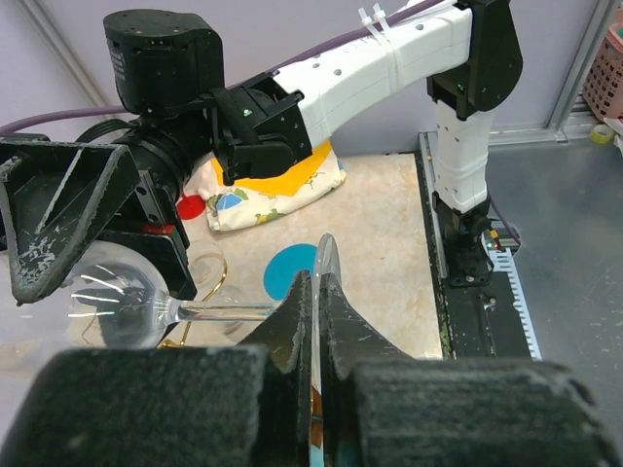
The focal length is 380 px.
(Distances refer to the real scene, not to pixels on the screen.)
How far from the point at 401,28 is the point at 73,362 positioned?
0.363m

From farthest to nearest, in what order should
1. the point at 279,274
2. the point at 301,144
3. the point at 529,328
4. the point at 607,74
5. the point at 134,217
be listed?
1. the point at 607,74
2. the point at 529,328
3. the point at 279,274
4. the point at 301,144
5. the point at 134,217

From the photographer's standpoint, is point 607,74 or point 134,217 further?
point 607,74

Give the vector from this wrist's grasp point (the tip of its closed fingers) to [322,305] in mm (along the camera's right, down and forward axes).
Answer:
(1, 1, -41)

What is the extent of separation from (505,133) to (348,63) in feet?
2.242

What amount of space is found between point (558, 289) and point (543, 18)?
487mm

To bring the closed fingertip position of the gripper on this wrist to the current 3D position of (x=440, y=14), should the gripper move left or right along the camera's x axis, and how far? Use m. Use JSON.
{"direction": "right", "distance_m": 0.108}

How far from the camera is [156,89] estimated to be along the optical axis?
24.6 centimetres

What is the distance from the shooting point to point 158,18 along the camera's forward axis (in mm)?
245

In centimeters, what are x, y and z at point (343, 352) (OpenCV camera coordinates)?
(0.5, 2.3, 7.5)

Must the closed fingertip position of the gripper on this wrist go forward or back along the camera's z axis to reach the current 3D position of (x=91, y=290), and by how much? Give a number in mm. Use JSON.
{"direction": "forward", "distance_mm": 22}

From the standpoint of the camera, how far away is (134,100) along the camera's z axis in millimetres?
251

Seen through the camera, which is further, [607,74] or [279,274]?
[607,74]

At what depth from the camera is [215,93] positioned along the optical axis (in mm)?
274

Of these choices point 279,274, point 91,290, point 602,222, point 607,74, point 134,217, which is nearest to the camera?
point 91,290

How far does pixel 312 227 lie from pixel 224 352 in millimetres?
759

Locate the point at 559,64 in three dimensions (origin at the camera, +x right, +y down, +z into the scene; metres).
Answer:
(0.484, -0.338, 0.749)

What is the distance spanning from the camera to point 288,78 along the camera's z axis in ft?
1.044

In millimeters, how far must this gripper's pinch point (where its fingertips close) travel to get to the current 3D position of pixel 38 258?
118

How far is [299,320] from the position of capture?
9.6 cm

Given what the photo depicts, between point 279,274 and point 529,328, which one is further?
point 529,328

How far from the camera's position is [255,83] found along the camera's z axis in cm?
32.6

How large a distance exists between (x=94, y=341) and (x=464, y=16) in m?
0.366

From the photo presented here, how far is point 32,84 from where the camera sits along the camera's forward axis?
2.336 feet

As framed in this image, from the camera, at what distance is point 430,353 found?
1.990 feet

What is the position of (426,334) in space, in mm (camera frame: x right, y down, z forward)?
(182, 165, 626)
